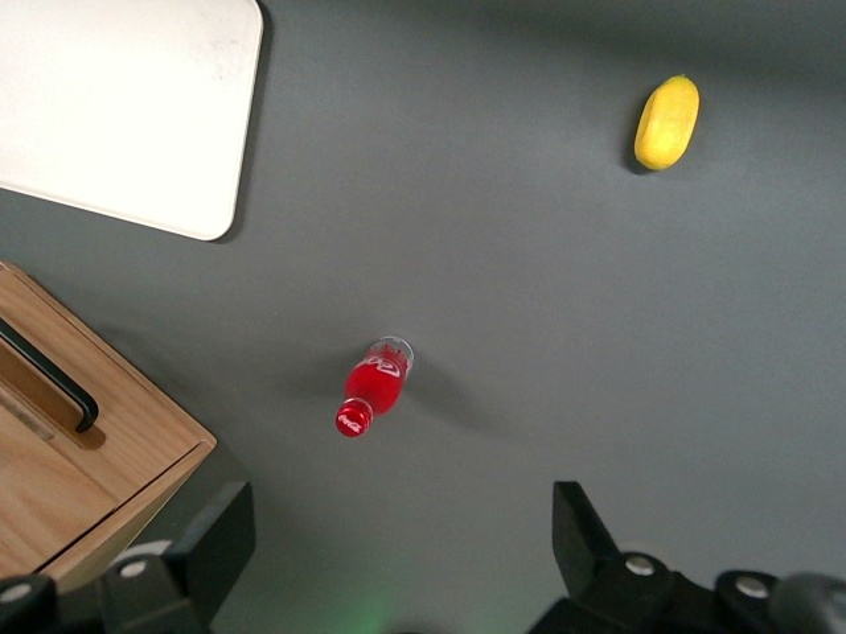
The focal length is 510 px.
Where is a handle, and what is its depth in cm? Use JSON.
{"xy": [9, 336], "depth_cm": 49.5}
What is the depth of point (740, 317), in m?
0.56
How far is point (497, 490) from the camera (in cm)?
62.8
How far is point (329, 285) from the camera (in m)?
0.59
